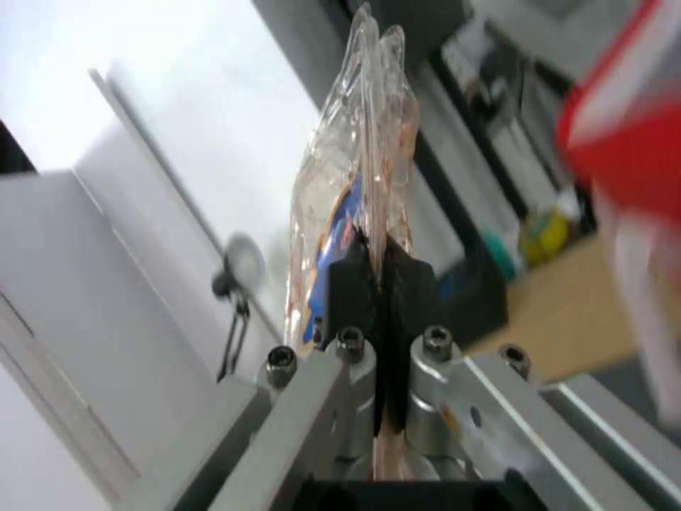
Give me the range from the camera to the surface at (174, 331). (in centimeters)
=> 122.3 centimetres
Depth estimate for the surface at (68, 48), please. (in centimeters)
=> 105.2 centimetres
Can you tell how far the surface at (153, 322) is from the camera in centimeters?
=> 117.8 centimetres
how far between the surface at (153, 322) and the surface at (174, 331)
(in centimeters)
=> 7.4 centimetres
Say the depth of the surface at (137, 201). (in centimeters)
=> 115.6 centimetres
